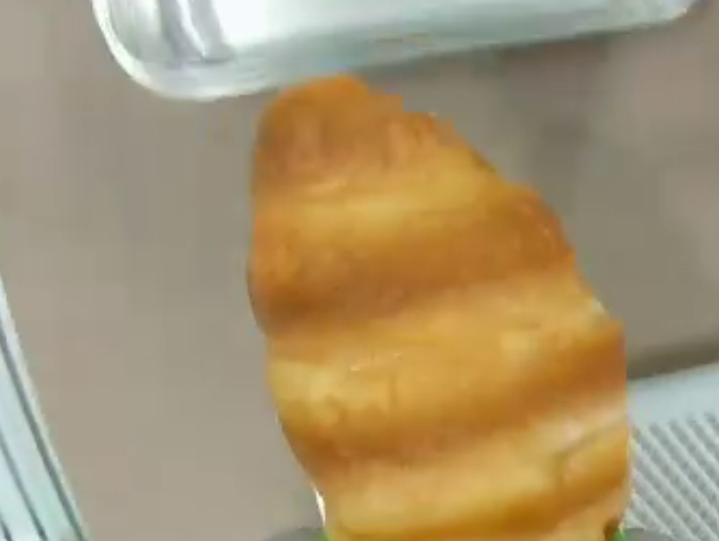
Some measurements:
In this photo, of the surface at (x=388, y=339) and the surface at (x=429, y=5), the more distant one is the surface at (x=429, y=5).
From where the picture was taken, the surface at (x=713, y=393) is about 11 inches away.
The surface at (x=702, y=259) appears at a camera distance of 11 inches.
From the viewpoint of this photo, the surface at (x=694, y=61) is 10 inches away.
